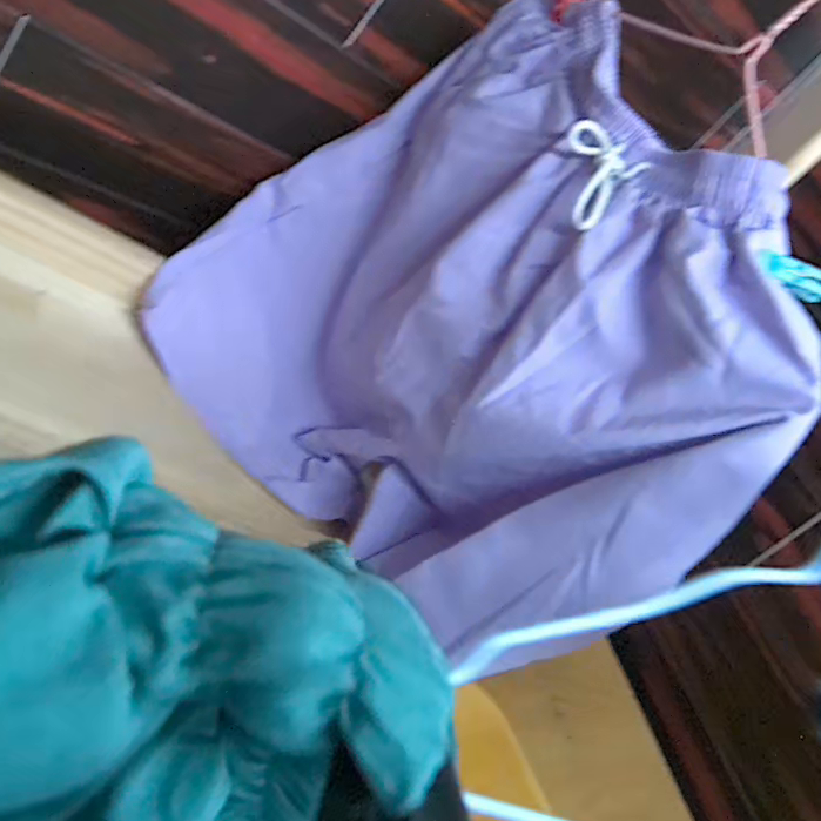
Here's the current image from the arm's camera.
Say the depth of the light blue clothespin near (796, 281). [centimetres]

44.7

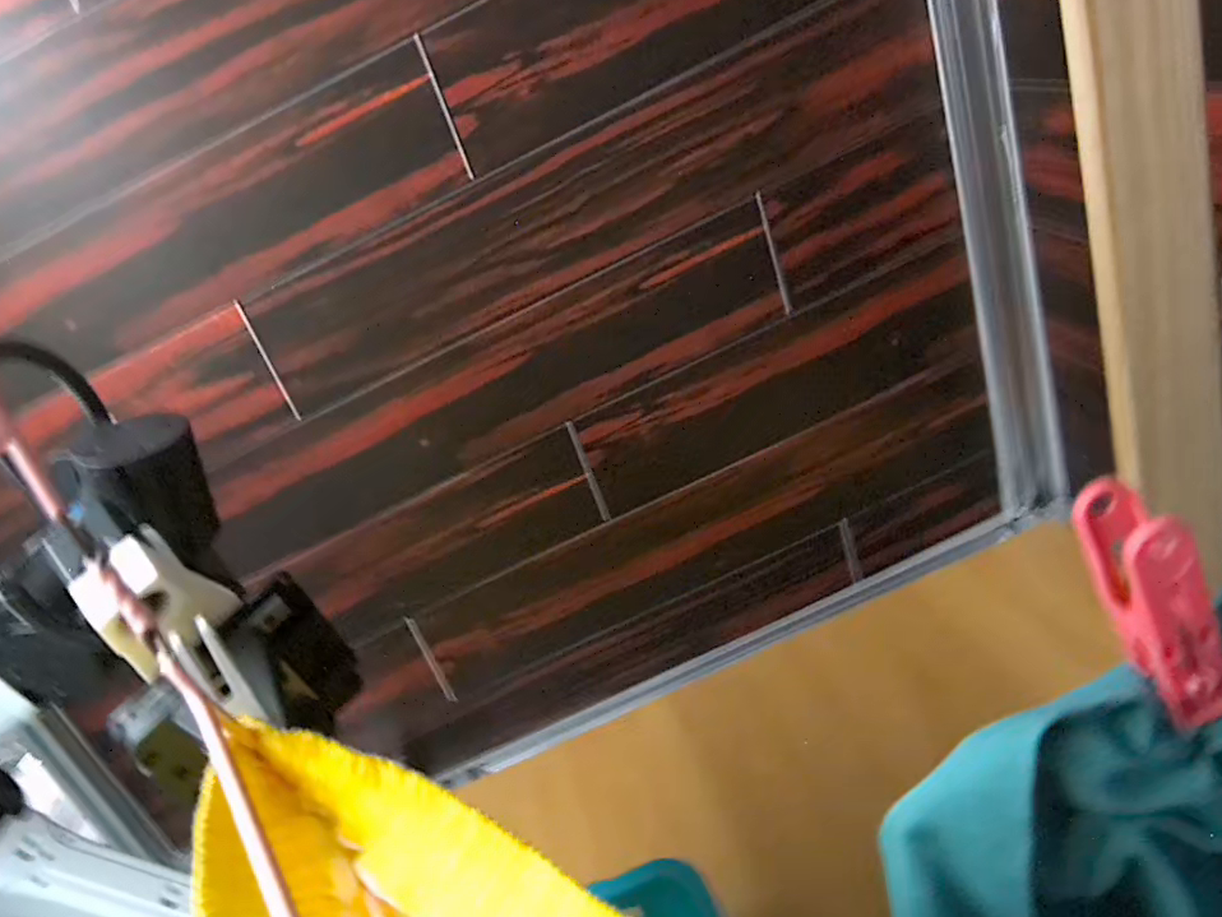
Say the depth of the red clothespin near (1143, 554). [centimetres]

17.8

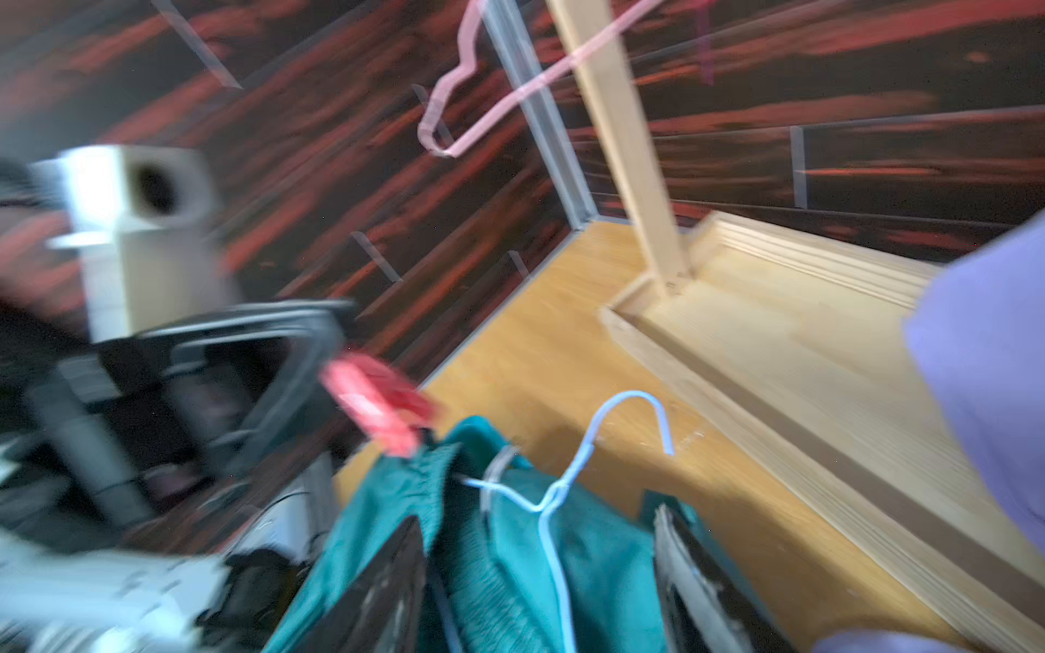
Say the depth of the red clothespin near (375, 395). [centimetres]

13.6

